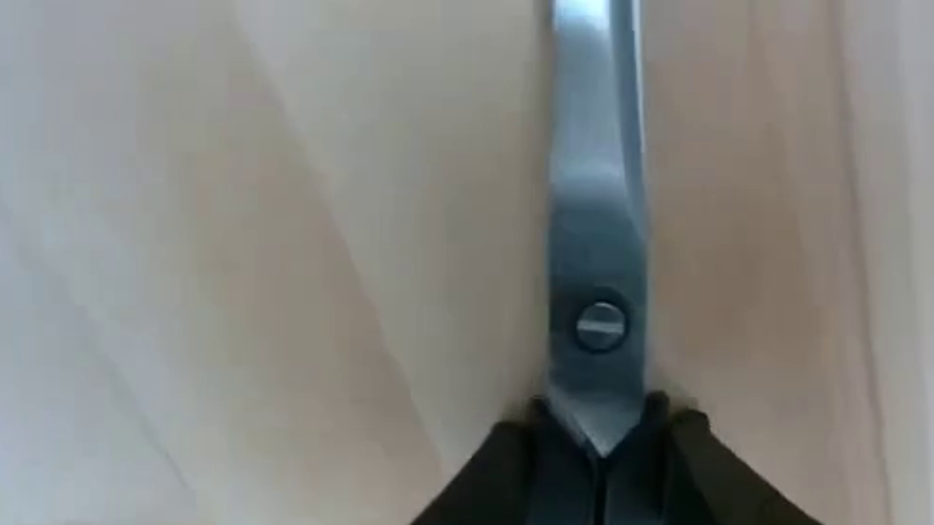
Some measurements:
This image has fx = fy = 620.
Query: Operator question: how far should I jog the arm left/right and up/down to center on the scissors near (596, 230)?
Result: 0.2 centimetres right and 4.1 centimetres up, then it's aligned.
